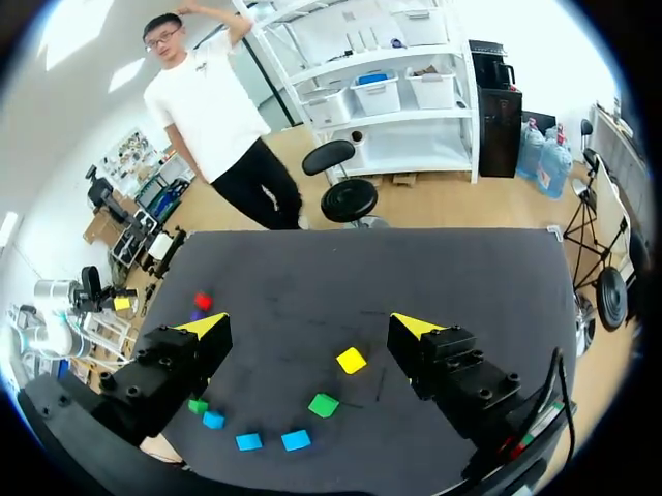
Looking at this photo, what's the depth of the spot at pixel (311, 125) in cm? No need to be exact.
135 centimetres

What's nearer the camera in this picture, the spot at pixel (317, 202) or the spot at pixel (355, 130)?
the spot at pixel (355, 130)

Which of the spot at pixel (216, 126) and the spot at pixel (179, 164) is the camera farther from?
the spot at pixel (179, 164)

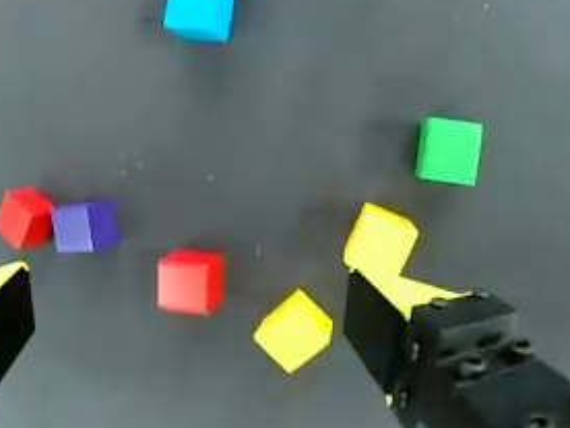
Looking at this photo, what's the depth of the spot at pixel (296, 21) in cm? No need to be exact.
24 centimetres

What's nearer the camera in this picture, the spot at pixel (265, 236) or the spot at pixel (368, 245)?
the spot at pixel (368, 245)

